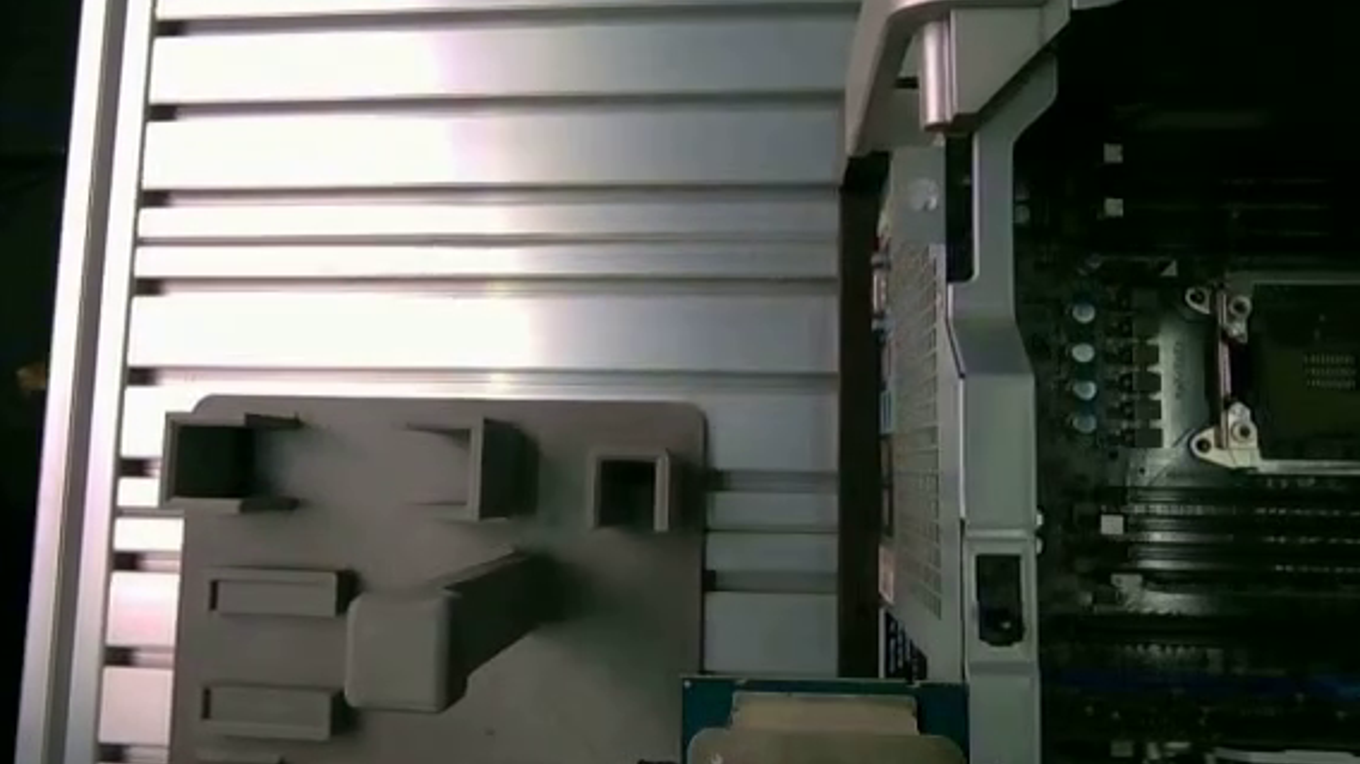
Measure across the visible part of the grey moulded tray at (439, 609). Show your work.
Physical span ~ 21.5 cm
Edge pixels: (177, 658), (696, 661)
Apparent span = sqrt((696 - 177)**2 + (661 - 658)**2) = 519 px
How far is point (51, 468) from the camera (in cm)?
40.9
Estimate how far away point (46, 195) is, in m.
1.35
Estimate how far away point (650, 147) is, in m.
0.40
